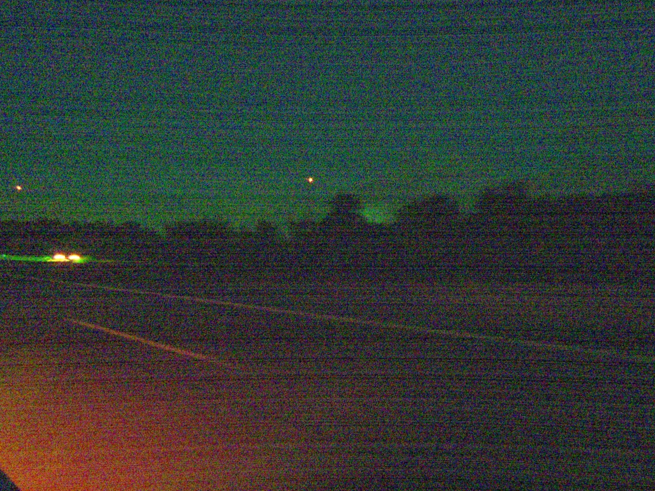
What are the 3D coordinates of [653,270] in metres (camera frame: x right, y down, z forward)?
(18.27, 1.37, 24.78)

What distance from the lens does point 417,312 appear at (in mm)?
10717

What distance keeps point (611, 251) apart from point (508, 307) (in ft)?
74.8

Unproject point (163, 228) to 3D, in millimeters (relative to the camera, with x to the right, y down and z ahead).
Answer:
(-22856, -2354, 67332)

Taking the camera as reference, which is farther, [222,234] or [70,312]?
[222,234]

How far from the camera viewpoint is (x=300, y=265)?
48.7 meters

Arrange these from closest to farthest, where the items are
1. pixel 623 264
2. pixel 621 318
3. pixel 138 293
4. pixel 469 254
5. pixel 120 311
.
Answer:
pixel 621 318, pixel 120 311, pixel 138 293, pixel 623 264, pixel 469 254

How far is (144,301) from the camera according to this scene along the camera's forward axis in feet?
46.9

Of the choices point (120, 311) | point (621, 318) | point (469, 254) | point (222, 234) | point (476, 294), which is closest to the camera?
point (621, 318)

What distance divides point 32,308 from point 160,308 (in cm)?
377

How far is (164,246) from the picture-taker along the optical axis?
2699 inches

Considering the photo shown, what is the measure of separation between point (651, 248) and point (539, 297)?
76.1 feet

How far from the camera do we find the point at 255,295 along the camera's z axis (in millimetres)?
15488

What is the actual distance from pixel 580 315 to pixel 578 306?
204 mm

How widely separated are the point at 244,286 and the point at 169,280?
5655mm

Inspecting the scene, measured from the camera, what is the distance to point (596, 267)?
27.5 meters

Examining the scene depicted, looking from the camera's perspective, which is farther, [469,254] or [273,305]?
[469,254]

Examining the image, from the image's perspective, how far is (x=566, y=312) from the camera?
27.7 ft

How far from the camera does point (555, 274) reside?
2927 cm

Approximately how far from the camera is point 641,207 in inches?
2258

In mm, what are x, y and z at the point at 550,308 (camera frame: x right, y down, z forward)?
(4314, 1181, 8706)

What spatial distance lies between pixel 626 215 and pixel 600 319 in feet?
207

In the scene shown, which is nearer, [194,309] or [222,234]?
[194,309]
